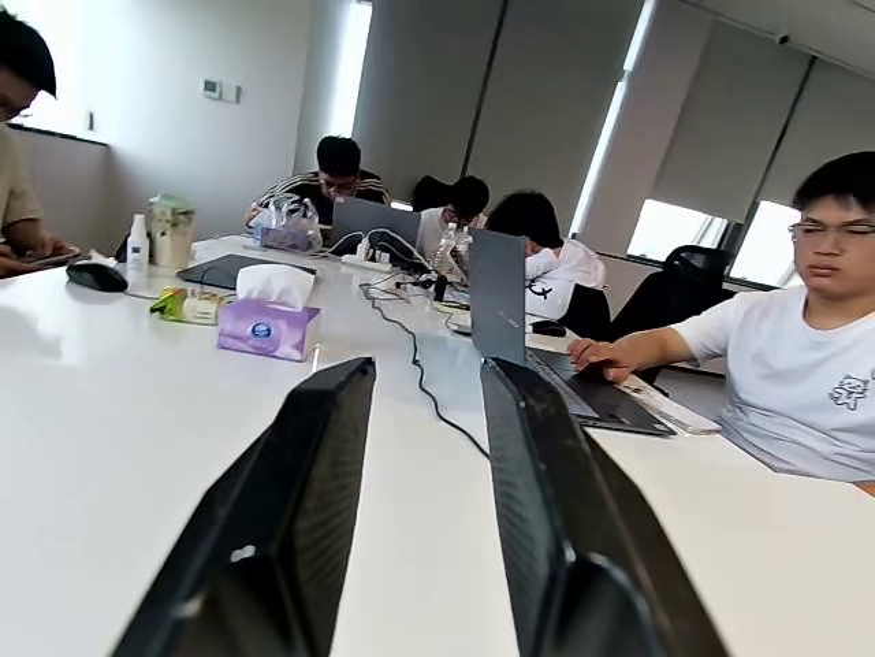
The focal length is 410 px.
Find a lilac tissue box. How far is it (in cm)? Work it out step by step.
Pixel: (256, 327)
Edge pixels: (264, 355), (271, 304)
Span in pixels = √((271 - 264)² + (355 - 304)²) = 51 px
Actual span ≈ 7.6 cm
Depth = focal length · actual span / span in pixels = 410 · 7.6 / 51 = 61.1 cm
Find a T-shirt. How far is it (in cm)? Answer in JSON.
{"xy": [800, 411], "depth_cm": 82.2}
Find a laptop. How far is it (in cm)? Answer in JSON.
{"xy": [596, 403], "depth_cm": 68.7}
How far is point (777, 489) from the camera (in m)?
0.54
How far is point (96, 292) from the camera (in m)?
0.71
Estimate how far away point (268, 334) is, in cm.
60.0
